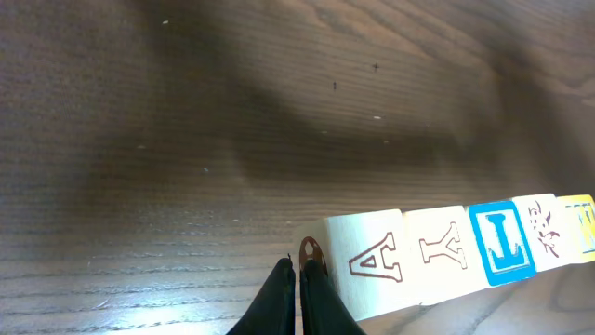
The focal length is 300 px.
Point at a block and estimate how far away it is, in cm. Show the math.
Position in the image: (439, 231)
Edges: (433, 208), (455, 297)
Apparent size = √((455 − 433)² + (297 − 208)²) = 92 px
True size ≈ 3.0 cm
Distance from the camera = focal length × true size / apparent size = 300 × 3.0 / 92 = 9.8 cm
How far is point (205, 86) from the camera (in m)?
0.158
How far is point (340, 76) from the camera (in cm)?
19.6
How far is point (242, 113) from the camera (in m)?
0.166
